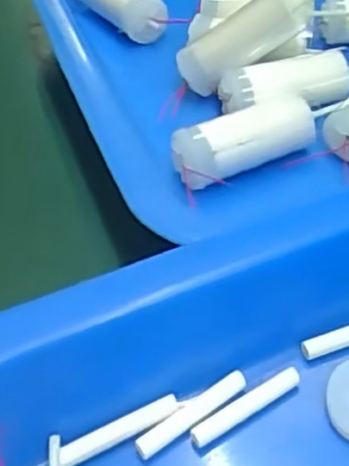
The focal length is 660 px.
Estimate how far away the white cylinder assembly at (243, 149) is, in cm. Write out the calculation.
Opposite edges: (174, 167), (312, 111)
Actual size ≈ 5.2 cm
Apparent size = √((312 - 174)² + (167 - 111)²) = 149 px
Depth = focal length × actual size / apparent size = 660 × 5.2 / 149 = 23.0 cm
